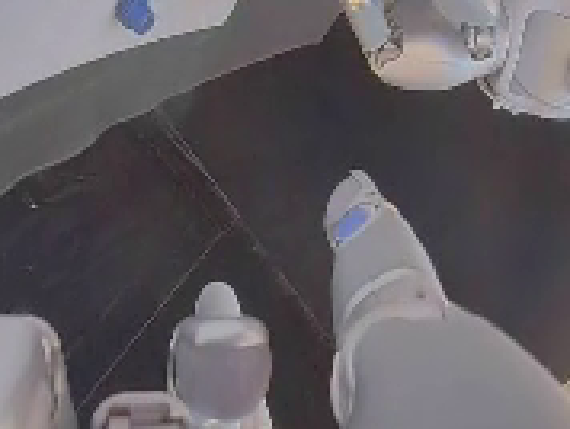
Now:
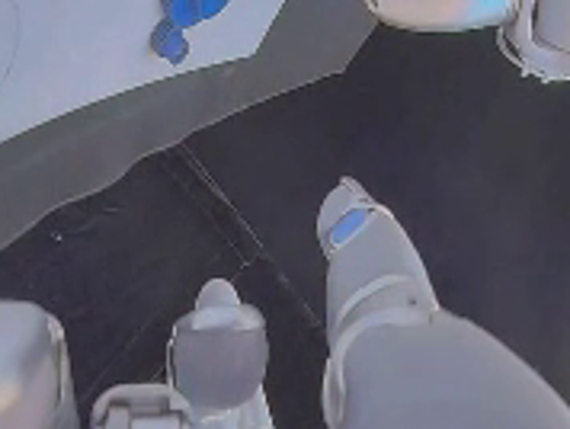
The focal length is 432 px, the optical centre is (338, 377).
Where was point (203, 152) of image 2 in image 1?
[175, 119]
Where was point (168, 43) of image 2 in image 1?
[133, 13]
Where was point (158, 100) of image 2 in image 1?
[127, 69]
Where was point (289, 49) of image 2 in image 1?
[262, 18]
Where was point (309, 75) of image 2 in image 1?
[283, 44]
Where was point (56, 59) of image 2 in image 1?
[23, 32]
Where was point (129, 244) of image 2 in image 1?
[105, 212]
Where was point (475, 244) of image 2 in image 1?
[450, 216]
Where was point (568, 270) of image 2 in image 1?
[544, 245]
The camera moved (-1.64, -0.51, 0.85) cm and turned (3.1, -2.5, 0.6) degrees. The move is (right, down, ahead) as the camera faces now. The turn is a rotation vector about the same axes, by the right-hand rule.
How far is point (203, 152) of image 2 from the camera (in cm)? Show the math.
Same point in image 1: (175, 119)
Lens distortion: too large to triangulate
Depth by eye ≈ 78.0 cm
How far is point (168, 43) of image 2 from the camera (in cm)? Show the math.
Same point in image 1: (133, 13)
Lens distortion: too large to triangulate
Depth by eye ≈ 23.0 cm
